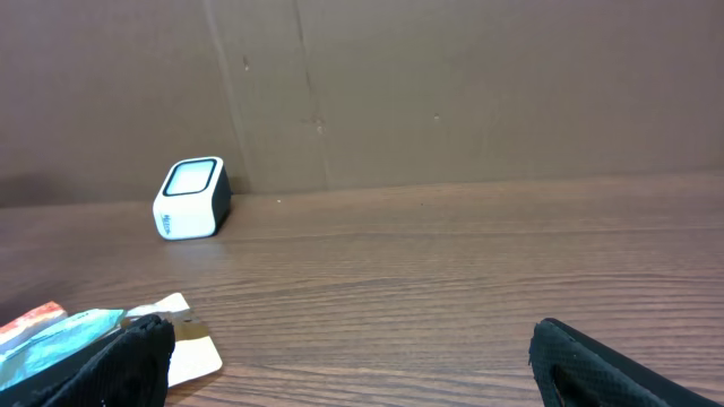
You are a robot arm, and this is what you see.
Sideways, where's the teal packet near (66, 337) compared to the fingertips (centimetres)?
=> left: 25.2 centimetres
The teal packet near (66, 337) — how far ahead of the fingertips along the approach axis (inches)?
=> ~6.4 inches
